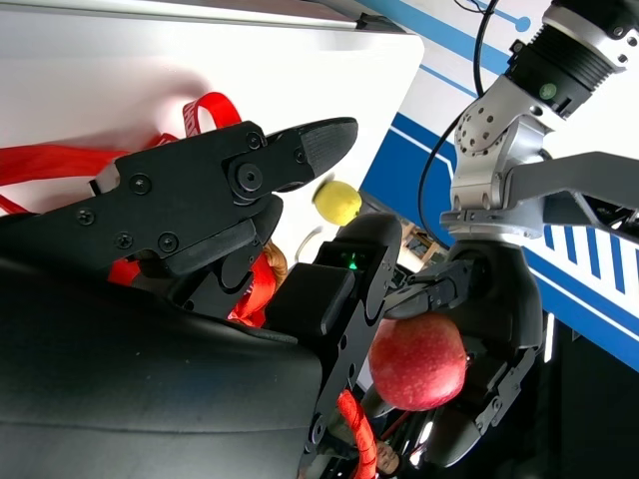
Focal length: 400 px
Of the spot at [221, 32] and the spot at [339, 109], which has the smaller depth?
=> The spot at [221, 32] sits closer.
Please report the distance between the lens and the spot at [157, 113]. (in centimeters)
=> It's roughly 22.2 cm from the lens.
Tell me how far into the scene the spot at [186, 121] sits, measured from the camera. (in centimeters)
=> Depth: 24.1 cm.
